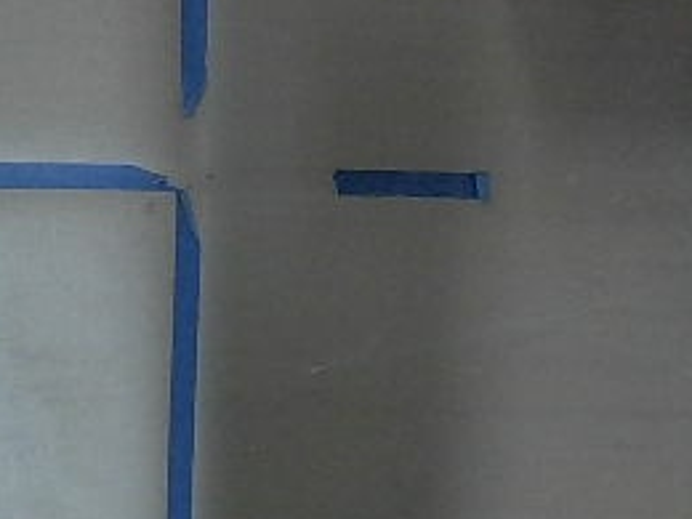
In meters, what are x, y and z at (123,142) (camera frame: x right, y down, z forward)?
(-0.085, -0.045, 0.467)

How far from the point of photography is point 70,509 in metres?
0.48

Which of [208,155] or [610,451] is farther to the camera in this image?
[610,451]

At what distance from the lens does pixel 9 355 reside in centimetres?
47.2

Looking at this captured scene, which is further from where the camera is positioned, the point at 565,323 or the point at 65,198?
the point at 565,323

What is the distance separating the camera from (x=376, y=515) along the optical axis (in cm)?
50.2

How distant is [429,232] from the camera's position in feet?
1.60

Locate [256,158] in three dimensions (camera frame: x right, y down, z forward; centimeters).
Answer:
(-3.4, -3.9, 47.5)

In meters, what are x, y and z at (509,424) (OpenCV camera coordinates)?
(0.064, 0.065, 0.505)

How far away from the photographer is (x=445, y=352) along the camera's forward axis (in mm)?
497

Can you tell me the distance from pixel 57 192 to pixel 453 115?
15.5 cm

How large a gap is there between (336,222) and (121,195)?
0.08 m

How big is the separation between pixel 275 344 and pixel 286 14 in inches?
5.04

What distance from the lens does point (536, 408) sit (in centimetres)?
50.5

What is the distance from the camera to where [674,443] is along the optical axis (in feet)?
1.69

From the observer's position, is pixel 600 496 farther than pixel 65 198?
Yes

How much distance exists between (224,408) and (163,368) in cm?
2.9

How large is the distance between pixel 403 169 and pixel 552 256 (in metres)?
0.07

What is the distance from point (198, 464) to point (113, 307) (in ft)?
0.24

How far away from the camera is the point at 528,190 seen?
0.49 meters

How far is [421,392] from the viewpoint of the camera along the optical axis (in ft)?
1.63
